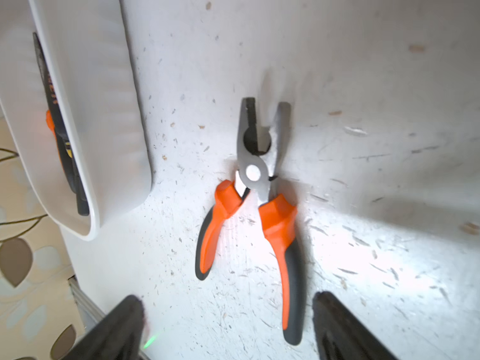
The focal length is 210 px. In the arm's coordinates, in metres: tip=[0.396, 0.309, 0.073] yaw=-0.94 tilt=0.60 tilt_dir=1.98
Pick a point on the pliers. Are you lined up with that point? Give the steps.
Pliers: pixel (256, 163)
Where the gripper would land, going straight down: (268, 251)
Error right in the image ≈ -0.011 m
Error up in the image ≈ 0.050 m
Image right, in the arm's axes = (cos(yaw), sin(yaw)) = (cos(-0.94), sin(-0.94)) = (0.590, -0.808)
Image up, in the arm's axes = (-sin(yaw), cos(yaw)) = (0.808, 0.590)
Move = error right * image right + error up * image up = -0.011 * (0.590, -0.808) + 0.050 * (0.808, 0.590) = (0.034, 0.038) m
Goal = tip + move = (0.396, 0.309) + (0.034, 0.038) = (0.430, 0.347) m
Distance to move = sqrt(0.034^2 + 0.038^2) = 0.051 m
Lined up (within 0.02 m)? 0.051 >= 0.02, so no
